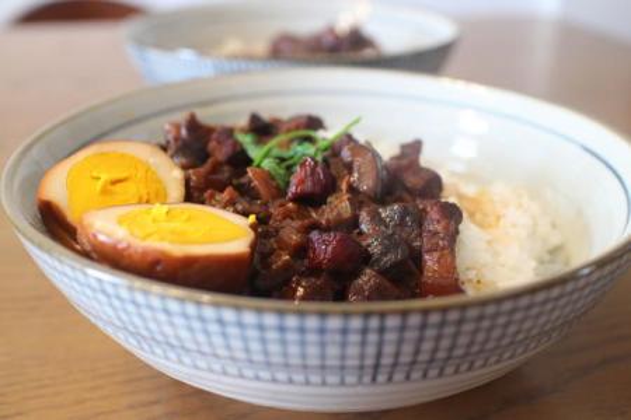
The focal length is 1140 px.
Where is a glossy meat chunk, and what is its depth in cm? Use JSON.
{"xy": [439, 249], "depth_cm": 36.1}
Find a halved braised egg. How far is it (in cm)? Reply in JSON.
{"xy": [173, 244], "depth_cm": 32.4}
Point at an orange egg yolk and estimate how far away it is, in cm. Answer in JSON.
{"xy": [180, 226], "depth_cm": 33.4}
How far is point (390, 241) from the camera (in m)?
0.36
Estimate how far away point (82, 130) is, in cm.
41.2
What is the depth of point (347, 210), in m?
0.38
